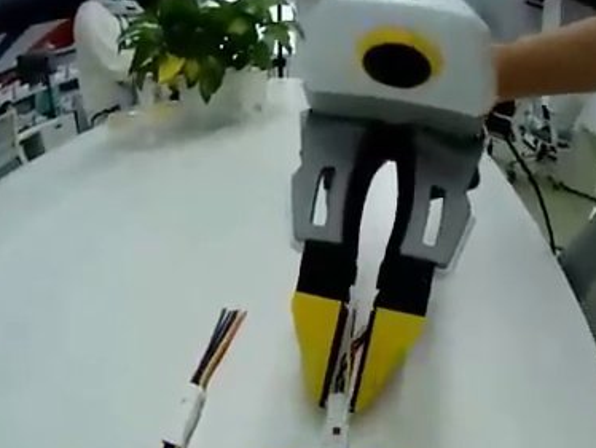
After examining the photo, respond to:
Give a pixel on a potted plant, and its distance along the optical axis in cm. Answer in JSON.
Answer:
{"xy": [207, 40], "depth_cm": 56.2}

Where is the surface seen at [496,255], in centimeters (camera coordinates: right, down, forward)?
(17.2, 2.1, 25.7)

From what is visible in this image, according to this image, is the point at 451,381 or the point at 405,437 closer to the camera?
the point at 405,437

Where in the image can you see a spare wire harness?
(192, 418)

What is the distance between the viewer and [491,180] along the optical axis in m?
0.420

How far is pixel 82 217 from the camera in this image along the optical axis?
0.357 metres

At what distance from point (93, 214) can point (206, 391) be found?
1.006 feet

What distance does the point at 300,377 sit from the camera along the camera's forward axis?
161mm

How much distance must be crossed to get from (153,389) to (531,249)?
0.333 metres

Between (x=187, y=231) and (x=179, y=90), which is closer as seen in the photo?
(x=187, y=231)

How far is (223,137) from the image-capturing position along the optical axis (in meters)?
0.596

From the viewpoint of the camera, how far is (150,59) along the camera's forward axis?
23.77 inches

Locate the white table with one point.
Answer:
(19, 271)

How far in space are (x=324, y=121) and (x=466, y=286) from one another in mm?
161

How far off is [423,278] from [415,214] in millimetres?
27

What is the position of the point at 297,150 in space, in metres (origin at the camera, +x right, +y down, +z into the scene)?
(-0.003, -0.111, 0.502)

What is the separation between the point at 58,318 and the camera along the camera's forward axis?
0.205 metres

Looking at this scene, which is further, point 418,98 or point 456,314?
point 456,314

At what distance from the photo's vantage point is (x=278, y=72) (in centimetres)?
196.8

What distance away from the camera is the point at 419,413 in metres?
0.137
